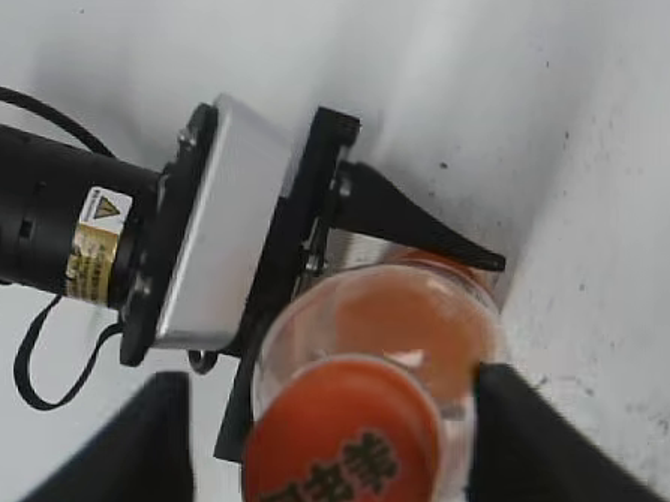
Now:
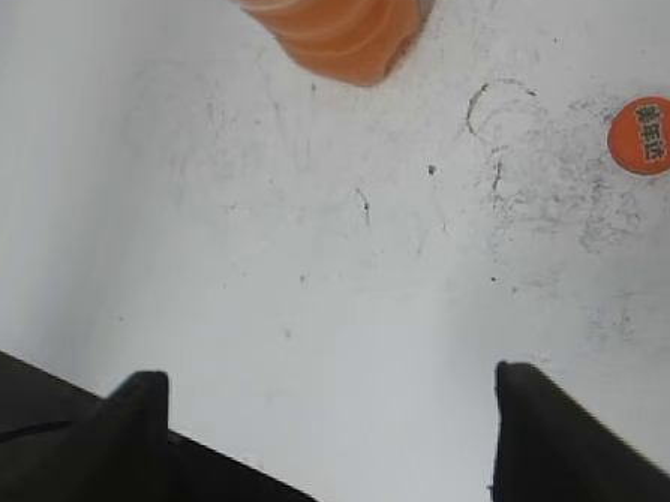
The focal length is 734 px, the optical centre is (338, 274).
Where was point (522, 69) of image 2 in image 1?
[578, 373]
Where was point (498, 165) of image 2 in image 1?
hidden
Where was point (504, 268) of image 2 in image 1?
out of view
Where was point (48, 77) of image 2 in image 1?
[79, 327]
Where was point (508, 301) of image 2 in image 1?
out of view
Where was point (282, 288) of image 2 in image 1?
out of view
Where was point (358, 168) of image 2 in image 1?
hidden
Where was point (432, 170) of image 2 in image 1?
hidden
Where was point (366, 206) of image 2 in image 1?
hidden
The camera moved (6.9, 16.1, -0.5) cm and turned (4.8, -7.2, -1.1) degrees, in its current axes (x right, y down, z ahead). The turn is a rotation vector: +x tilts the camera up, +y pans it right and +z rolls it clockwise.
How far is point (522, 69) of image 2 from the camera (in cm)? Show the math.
In image 1: (578, 373)
Lens distortion: small
Without the rotation = (578, 373) rotated by (-4.8, 7.2, 1.1) degrees = (687, 449)
Shift in y = 449 - 69 = 380 px
Pixels from centre = 449 - 274 = 175 px
Depth = (focal length · move down - pixels from centre · move ahead) / shift = (734 · 16.1 - 175 · (-0.5)) / 380 = (11817.4 - (-87.5)) / 380 = 11904.9 / 380 = 31.3 cm
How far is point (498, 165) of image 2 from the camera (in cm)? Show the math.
In image 1: hidden, so can't triangulate
Estimated depth ≈ 31.7 cm
